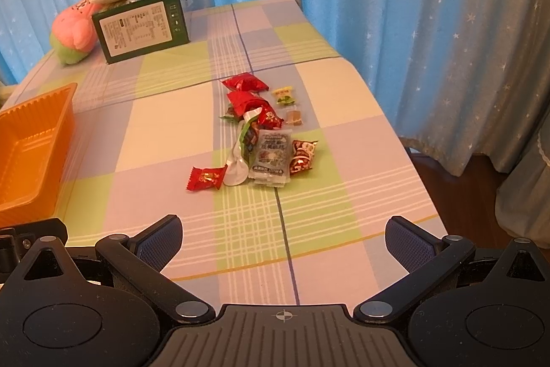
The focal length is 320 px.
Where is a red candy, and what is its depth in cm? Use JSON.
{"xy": [243, 82], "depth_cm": 47.2}
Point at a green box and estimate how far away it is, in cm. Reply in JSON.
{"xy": [145, 23], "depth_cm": 59.8}
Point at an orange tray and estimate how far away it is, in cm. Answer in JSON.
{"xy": [19, 156], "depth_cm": 43.3}
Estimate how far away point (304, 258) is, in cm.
29.8
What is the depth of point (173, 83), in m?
0.54
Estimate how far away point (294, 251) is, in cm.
30.4
